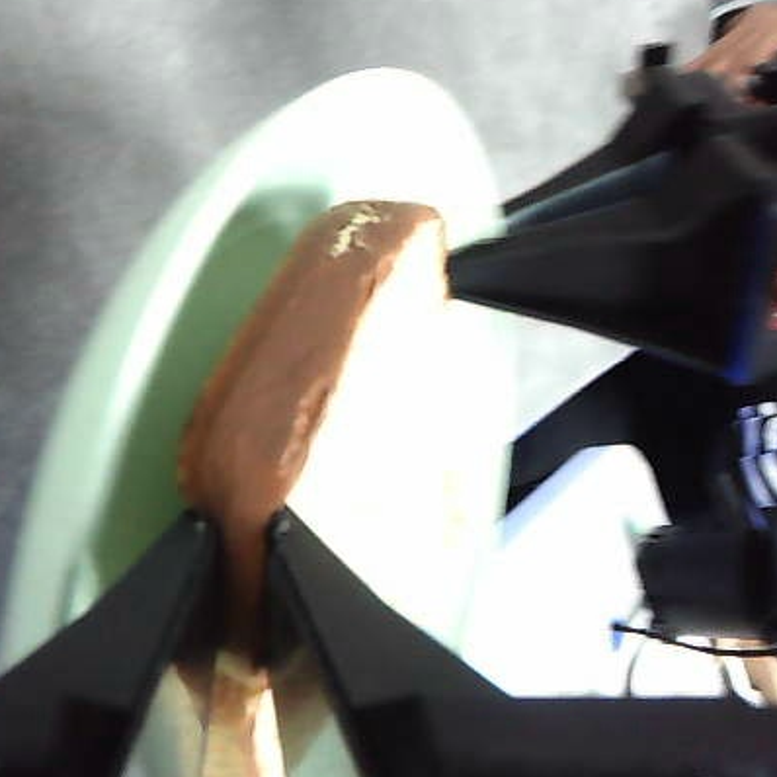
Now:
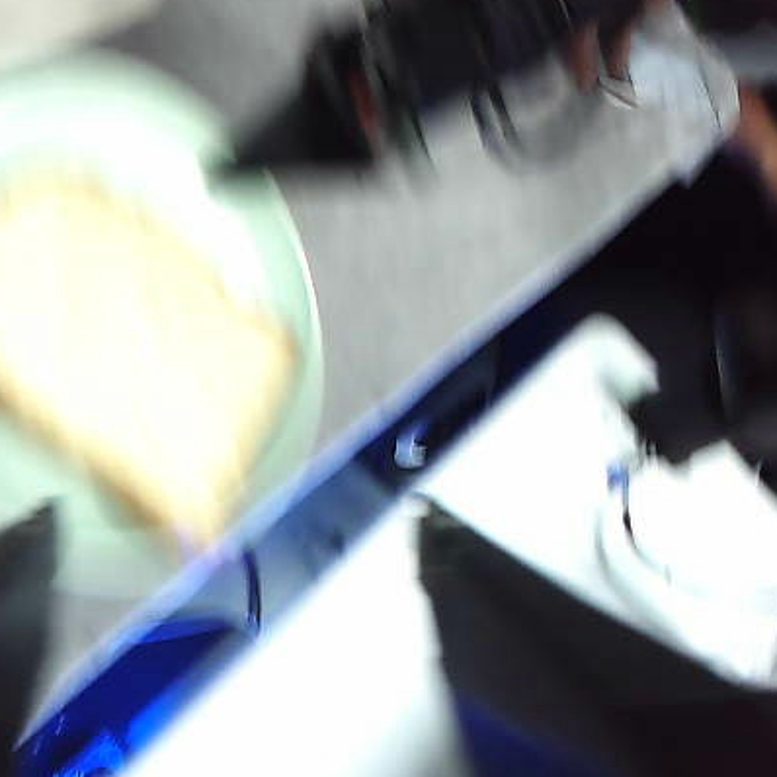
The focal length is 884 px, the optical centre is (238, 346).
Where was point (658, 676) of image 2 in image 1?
on the gripper
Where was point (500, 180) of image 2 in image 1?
hidden
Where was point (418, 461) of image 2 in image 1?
hidden
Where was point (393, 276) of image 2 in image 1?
hidden
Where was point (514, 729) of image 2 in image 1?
on the gripper
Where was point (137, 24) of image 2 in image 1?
out of view
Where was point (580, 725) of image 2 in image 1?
on the gripper
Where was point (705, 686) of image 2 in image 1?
on the gripper
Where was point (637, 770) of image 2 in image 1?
on the gripper
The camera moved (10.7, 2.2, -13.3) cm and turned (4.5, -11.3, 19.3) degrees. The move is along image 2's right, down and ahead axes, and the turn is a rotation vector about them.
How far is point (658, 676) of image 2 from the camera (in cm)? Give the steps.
In image 1: it moves with the camera, so can't triangulate
Depth by eye ~ 8.0 cm
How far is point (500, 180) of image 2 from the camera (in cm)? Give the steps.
In image 1: hidden, so can't triangulate
Depth by eye ~ 64.5 cm
